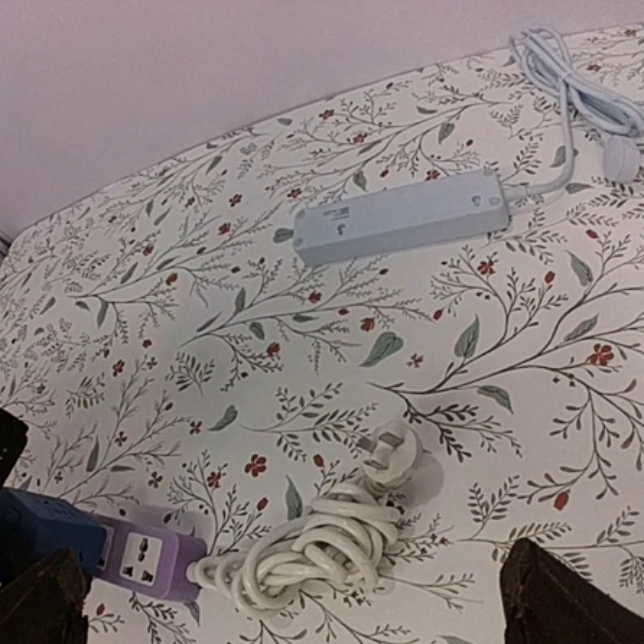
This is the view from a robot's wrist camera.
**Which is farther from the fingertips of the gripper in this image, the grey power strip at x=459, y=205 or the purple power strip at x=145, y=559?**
the grey power strip

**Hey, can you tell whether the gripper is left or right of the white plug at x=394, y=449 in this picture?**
left

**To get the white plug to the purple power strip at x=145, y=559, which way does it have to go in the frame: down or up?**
down

